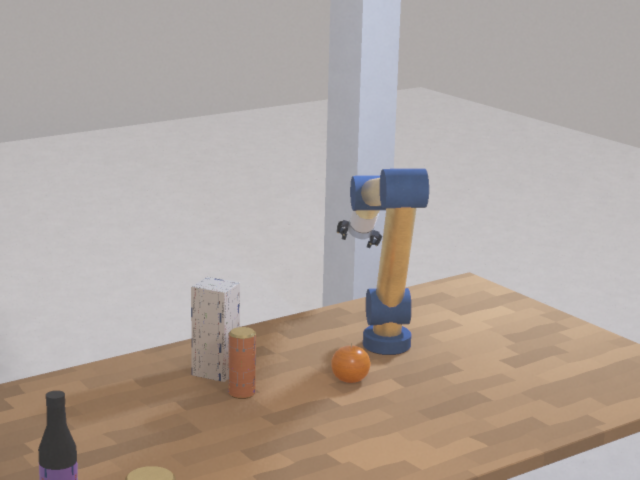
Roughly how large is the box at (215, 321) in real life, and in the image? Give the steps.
True size ≈ 20.4 cm
Edges: (215, 278), (215, 379)
Size in pixels = 379 − 278 = 101 px
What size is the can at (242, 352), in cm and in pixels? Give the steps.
True size ≈ 14.0 cm
Edges: (241, 398), (243, 327)
Size in pixels = √((243 − 241)² + (398 − 327)²) = 71 px
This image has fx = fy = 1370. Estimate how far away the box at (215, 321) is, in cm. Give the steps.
Depth = focal length × true size ÷ size in pixels = 1370 × 20.4 ÷ 101 = 276.7 cm
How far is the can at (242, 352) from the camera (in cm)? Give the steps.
Depth = focal length × true size ÷ size in pixels = 1370 × 14.0 ÷ 71 = 270.1 cm
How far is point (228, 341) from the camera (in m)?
2.755
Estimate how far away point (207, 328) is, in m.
2.746
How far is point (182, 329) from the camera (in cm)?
481.1
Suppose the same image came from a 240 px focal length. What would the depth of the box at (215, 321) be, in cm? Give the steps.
Depth = focal length × true size ÷ size in pixels = 240 × 20.4 ÷ 101 = 48.5 cm
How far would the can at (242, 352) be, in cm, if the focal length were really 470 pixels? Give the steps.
Depth = focal length × true size ÷ size in pixels = 470 × 14.0 ÷ 71 = 92.7 cm
